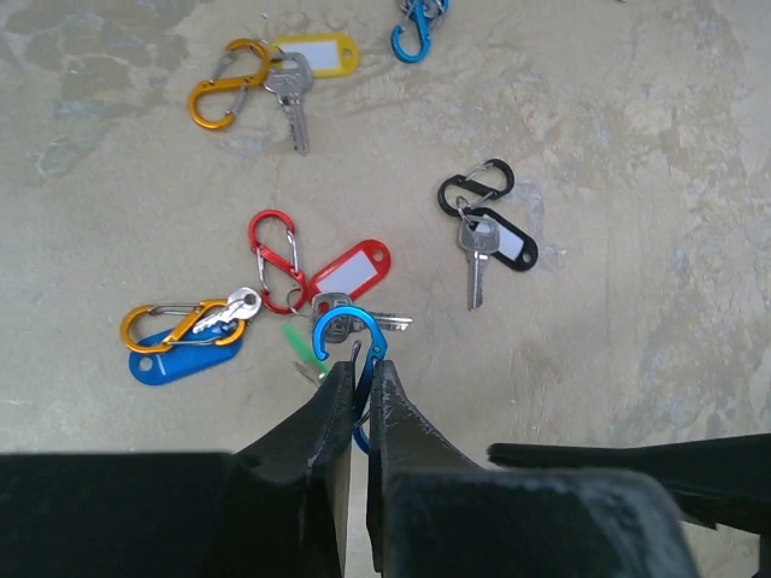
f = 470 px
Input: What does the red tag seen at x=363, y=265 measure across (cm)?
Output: Approximately 2.2cm
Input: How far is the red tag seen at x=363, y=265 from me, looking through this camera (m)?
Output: Approximately 0.240m
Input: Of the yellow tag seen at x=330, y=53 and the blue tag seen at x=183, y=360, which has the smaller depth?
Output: The blue tag
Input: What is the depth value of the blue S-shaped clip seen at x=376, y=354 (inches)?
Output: Approximately 5.7in
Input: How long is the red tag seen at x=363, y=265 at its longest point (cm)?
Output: Approximately 3.9cm
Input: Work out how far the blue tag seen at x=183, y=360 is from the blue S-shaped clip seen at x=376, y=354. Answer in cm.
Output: Approximately 11.0cm
